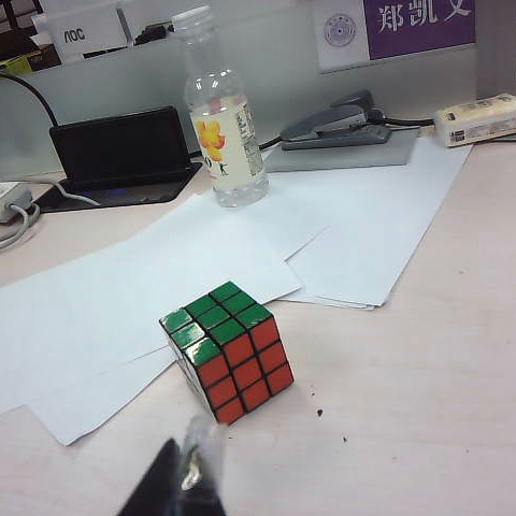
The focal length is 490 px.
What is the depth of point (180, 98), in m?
0.703
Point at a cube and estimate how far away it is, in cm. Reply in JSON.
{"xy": [224, 338], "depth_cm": 28.8}
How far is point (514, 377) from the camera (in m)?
0.282
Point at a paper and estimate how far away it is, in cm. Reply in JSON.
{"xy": [59, 328], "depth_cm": 45.2}
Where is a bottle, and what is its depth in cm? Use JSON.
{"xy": [216, 102], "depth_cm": 50.9}
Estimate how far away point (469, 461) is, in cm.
24.9
